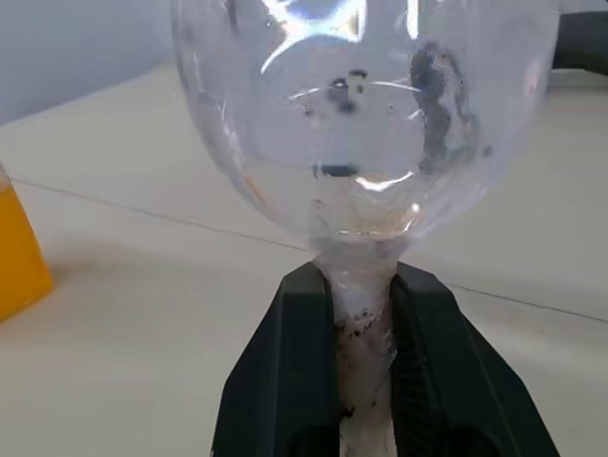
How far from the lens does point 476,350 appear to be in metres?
0.07

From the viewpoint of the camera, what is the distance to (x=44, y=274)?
9.38 inches

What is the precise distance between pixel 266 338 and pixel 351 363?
17mm

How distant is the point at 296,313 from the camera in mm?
70

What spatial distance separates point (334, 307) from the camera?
0.08 metres

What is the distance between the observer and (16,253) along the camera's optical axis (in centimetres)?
22.9

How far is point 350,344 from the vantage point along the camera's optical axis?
0.08m

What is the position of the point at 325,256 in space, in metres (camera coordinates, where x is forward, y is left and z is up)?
(0.083, -0.004, -0.005)

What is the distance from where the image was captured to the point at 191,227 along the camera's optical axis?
0.27 m

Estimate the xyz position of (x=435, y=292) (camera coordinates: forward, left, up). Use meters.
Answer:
(0.074, -0.020, -0.010)

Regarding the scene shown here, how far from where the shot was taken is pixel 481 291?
19.8cm

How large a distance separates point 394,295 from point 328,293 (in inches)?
0.42

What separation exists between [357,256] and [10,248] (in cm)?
20.7

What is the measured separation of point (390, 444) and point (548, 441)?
0.03 meters

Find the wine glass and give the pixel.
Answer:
(363,73)
